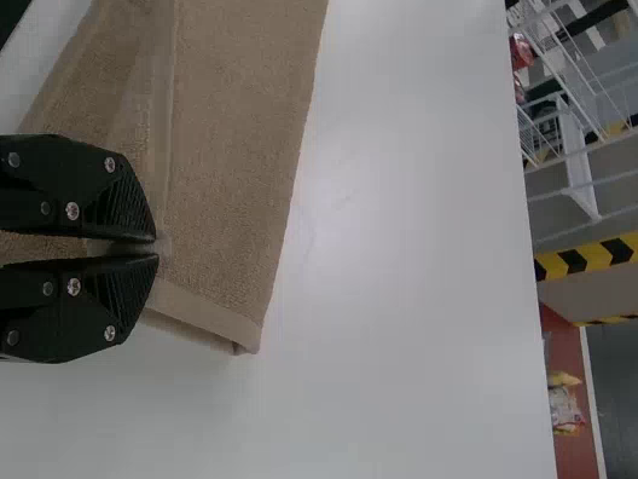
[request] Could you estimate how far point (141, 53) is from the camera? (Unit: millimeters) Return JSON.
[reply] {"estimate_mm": 292}
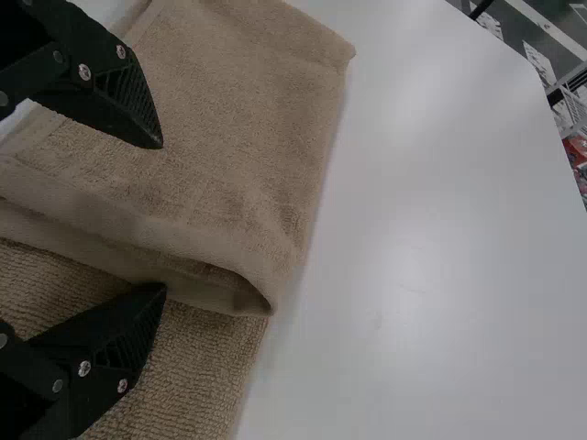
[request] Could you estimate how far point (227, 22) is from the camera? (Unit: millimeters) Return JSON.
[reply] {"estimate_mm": 326}
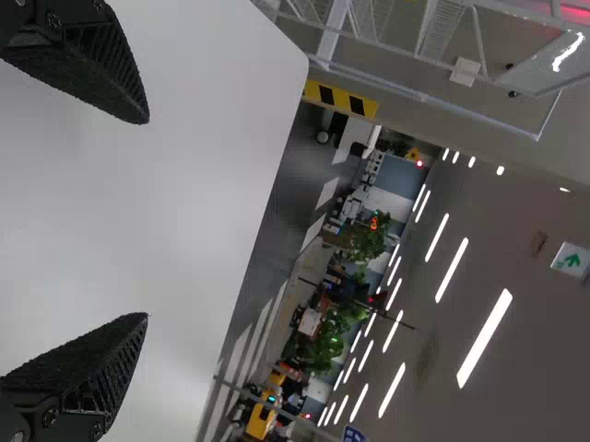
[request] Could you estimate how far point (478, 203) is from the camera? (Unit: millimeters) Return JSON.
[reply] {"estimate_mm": 6383}
